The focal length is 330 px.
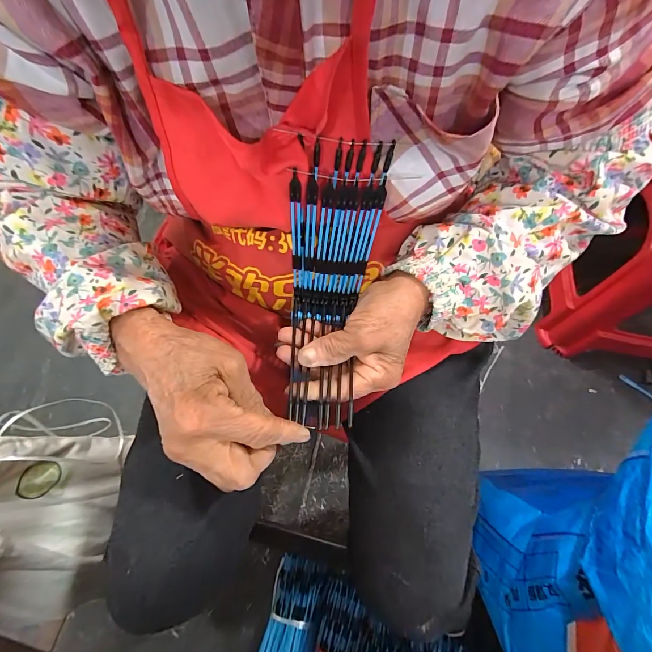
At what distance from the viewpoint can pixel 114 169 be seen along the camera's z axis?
265mm

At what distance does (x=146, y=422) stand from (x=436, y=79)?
1.150 feet

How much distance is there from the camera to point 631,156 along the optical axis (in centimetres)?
23.5

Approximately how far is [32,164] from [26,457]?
1.237 ft

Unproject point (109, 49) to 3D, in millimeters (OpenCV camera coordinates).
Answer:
(-115, -147, 175)

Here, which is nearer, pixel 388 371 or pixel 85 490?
pixel 388 371

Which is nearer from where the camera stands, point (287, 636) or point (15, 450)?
point (15, 450)

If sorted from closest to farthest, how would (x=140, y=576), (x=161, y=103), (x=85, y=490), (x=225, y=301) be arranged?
(x=161, y=103) → (x=140, y=576) → (x=225, y=301) → (x=85, y=490)

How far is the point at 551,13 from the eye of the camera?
0.480 ft

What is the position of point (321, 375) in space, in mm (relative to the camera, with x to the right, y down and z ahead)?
(-3, 39, 261)

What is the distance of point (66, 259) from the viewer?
0.242 m

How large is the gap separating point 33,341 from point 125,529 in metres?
1.154

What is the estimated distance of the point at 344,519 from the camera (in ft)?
2.718

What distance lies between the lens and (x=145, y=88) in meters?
0.179

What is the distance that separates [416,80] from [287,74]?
71 mm

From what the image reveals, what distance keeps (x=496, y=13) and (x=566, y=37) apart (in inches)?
1.55

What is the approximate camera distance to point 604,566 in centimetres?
30.3

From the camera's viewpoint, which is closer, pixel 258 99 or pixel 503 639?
pixel 258 99

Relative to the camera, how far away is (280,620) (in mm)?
686

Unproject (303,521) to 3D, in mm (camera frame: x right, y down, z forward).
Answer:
(-55, 483, 816)

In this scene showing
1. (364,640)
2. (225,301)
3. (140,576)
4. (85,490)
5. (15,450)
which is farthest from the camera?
(364,640)

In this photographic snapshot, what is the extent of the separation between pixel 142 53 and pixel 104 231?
0.144m

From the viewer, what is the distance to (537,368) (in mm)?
943
